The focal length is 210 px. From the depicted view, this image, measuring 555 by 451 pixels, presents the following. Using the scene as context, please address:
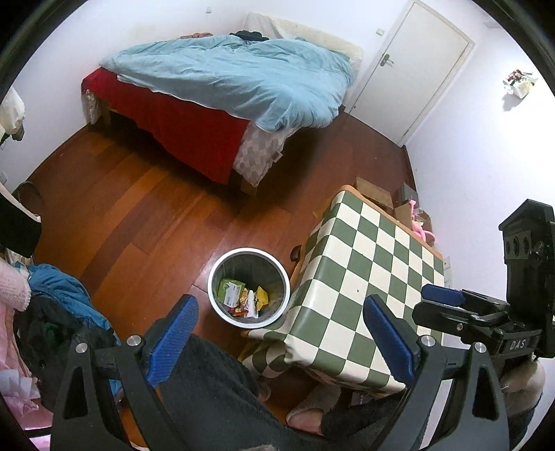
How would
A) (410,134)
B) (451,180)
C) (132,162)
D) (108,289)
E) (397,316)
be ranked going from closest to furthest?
1. (397,316)
2. (108,289)
3. (132,162)
4. (451,180)
5. (410,134)

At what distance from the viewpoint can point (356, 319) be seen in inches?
18.90

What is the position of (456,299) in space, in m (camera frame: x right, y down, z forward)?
(0.192, 0.070, 0.165)

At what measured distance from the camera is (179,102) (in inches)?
29.30

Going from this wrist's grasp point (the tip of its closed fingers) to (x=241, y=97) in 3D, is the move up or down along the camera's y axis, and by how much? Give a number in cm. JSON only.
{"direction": "up", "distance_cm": 55.7}

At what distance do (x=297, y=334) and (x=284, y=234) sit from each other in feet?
2.274

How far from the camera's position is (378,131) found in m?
2.404

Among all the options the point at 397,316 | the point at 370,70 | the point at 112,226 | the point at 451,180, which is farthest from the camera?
the point at 370,70

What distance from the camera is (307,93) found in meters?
0.801

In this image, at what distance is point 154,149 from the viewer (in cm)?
109.5

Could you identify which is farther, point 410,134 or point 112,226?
point 410,134

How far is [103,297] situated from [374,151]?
2.464 metres

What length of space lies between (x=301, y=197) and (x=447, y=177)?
1.262 meters

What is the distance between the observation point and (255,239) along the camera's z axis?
1.012m

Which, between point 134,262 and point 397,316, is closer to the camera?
point 397,316

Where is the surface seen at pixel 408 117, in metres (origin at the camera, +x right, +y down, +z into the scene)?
(1.642, -1.514, 2.050)

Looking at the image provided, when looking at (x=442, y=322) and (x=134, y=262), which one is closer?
(x=442, y=322)

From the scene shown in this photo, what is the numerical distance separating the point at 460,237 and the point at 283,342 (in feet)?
4.129

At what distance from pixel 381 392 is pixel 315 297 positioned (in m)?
0.389

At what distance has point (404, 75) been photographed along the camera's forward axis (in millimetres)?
1662

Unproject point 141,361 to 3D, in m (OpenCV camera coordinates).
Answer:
(-0.058, 0.053, 0.063)

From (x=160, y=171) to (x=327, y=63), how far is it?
5.582ft

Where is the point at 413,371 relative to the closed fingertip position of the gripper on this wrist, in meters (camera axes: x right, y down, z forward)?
(0.055, 0.021, -0.069)

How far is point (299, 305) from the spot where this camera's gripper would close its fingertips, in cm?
37.2

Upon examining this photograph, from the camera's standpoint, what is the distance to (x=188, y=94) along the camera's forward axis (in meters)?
0.704

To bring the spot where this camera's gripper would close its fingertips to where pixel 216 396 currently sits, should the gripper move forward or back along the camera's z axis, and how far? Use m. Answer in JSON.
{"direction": "forward", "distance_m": 0.140}

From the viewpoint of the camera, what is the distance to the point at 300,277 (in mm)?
631
